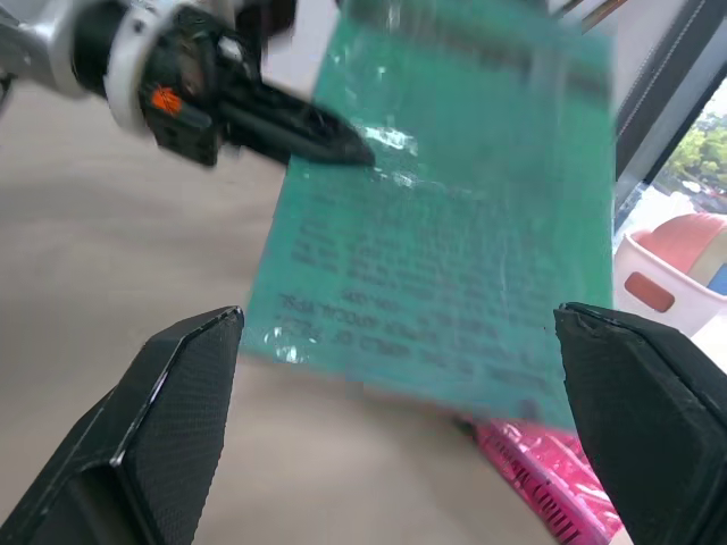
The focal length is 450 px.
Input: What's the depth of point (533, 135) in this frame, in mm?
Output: 229 millimeters
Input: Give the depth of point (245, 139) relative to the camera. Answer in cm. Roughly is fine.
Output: 19 centimeters
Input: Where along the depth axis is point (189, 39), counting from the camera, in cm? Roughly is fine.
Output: 18 centimeters
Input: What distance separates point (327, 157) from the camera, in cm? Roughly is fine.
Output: 20 centimeters
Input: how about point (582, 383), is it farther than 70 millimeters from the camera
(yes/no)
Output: Yes
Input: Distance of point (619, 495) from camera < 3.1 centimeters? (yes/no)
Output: No
